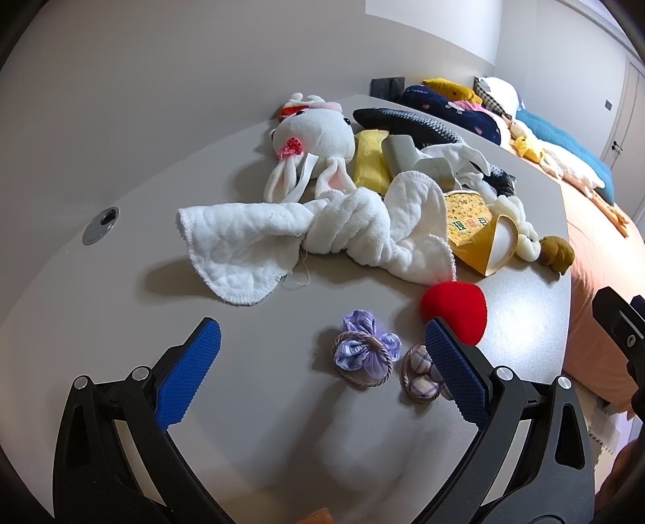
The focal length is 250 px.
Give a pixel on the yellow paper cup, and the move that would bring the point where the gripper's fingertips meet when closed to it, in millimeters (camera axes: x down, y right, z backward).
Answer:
[468,238], offset (-49, 112, -39)

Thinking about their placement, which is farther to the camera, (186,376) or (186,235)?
(186,235)

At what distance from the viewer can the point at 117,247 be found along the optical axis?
19.4 centimetres

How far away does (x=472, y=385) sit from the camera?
0.064 m

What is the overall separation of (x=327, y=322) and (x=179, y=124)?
12.61 inches

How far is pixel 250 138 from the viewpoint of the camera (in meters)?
0.329

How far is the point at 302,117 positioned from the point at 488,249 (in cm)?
19.0

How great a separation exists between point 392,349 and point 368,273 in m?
0.060

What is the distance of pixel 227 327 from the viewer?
15.0cm

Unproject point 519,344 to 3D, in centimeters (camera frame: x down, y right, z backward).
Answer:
(6.6, 14.7, -13.5)

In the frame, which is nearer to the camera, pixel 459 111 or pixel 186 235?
pixel 186 235

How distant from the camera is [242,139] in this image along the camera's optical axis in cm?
32.7

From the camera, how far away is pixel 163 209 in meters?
0.228

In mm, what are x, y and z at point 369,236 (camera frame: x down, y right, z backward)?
(-13, 29, -157)

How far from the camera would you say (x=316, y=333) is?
149 mm

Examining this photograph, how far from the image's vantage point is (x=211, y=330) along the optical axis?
10.1cm

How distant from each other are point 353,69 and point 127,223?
526 mm

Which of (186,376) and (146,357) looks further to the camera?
(146,357)
